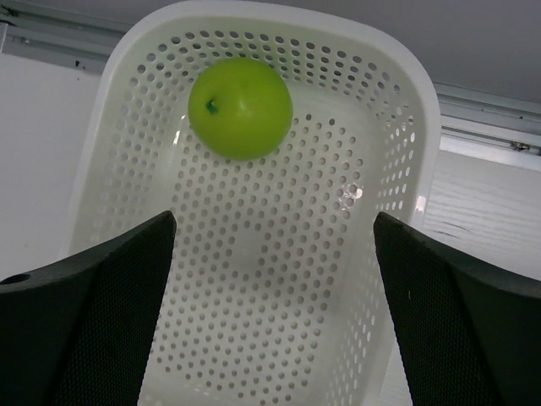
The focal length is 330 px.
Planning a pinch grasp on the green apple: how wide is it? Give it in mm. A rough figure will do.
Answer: 80 millimetres
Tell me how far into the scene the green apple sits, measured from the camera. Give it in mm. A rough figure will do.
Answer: 234 millimetres
